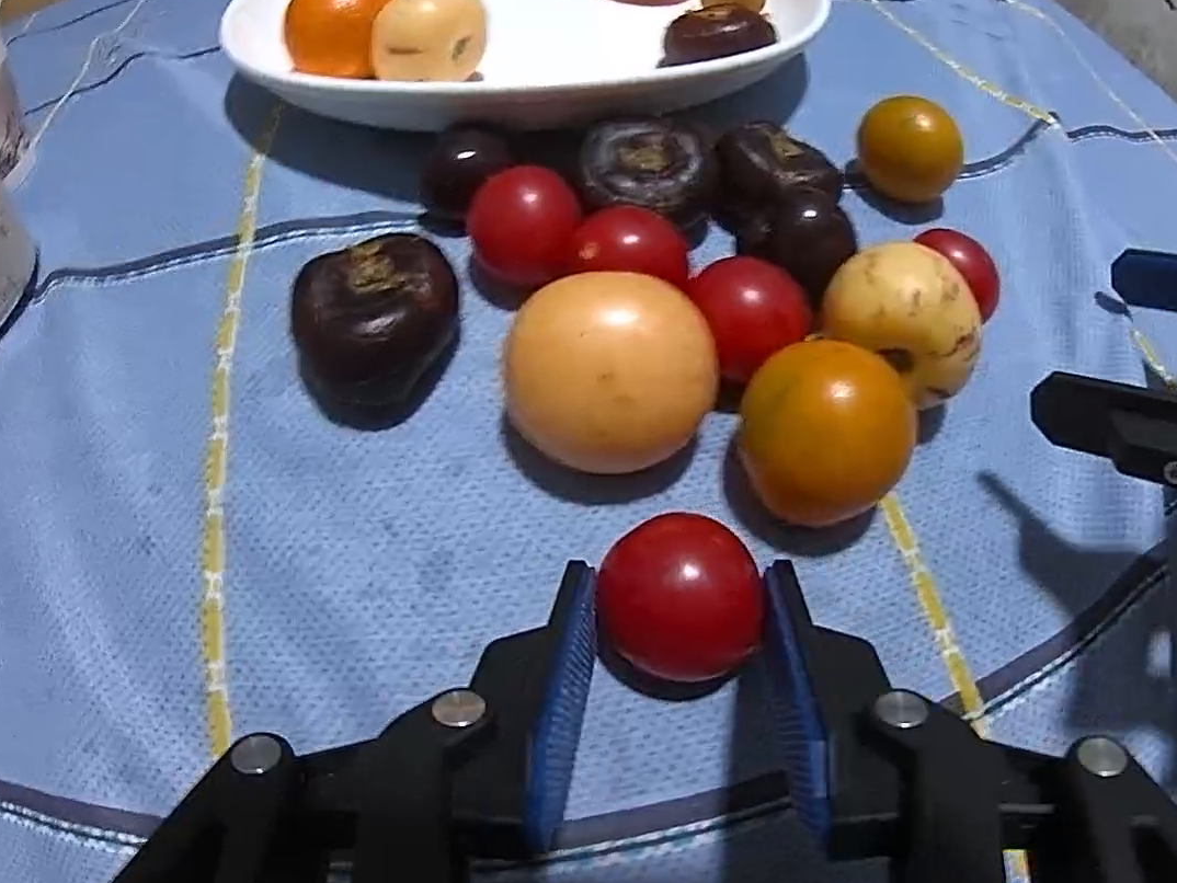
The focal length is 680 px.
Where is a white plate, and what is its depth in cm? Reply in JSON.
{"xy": [573, 54], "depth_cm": 23.4}
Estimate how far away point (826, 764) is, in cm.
6.8
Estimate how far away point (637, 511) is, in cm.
14.4
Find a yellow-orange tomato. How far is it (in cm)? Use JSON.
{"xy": [829, 420], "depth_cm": 12.5}
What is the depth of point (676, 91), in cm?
18.4
